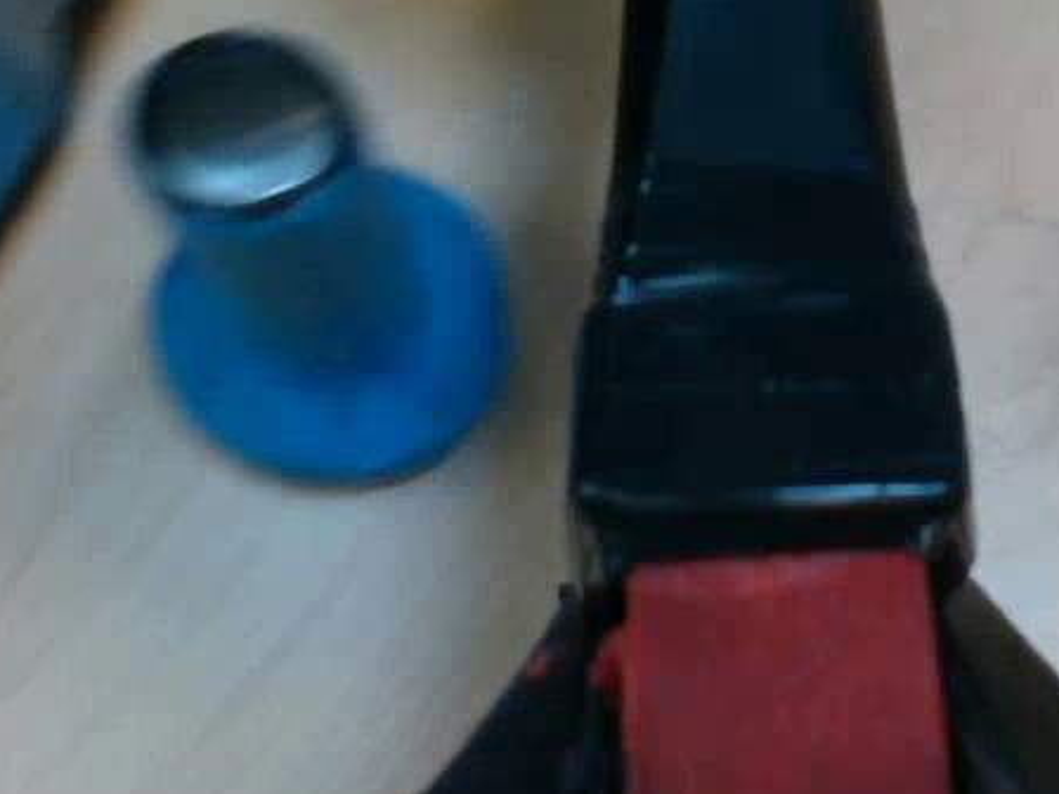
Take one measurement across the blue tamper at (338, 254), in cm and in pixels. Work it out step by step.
Physical size ≈ 4.8 cm
Edge pixels: (158, 273), (492, 238)
Size in the image = sqrt((492 - 158)^2 + (273 - 238)^2) = 336 px
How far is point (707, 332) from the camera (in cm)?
9.5
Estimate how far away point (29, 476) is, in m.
0.208
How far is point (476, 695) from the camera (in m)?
0.205
